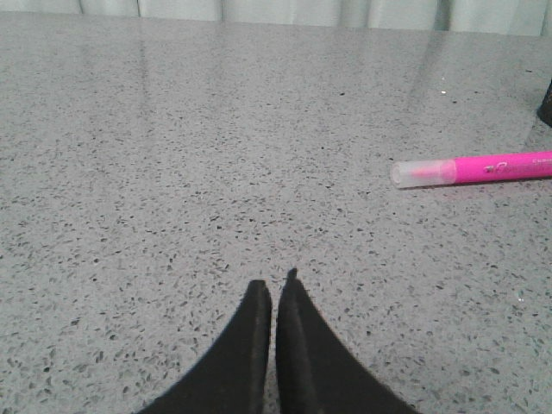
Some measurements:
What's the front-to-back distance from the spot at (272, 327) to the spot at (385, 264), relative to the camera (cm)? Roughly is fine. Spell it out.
four centimetres

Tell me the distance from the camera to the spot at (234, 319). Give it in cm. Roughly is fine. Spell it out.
nine centimetres

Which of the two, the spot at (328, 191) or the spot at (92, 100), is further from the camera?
the spot at (92, 100)

